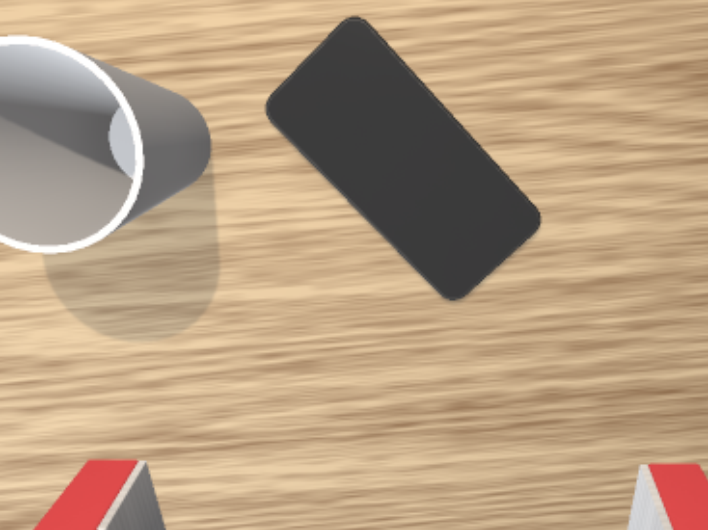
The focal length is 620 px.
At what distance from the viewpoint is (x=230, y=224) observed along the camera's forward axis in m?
0.373

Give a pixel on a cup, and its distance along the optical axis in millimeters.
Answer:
(56, 143), 327 millimeters

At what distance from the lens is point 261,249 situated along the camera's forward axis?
374 millimetres

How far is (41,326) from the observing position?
40.0 centimetres

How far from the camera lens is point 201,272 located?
1.250ft

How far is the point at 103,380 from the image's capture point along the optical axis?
40.4 centimetres

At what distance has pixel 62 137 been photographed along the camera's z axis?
0.330 m

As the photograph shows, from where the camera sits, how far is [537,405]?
0.375 metres

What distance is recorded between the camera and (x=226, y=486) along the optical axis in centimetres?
41.1

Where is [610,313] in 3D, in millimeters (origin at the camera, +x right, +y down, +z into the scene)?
(155, 29, 356)

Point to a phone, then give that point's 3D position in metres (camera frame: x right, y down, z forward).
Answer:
(402,159), at (0.028, -0.058, 0.344)

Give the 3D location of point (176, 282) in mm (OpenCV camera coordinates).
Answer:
(-102, 11, 384)
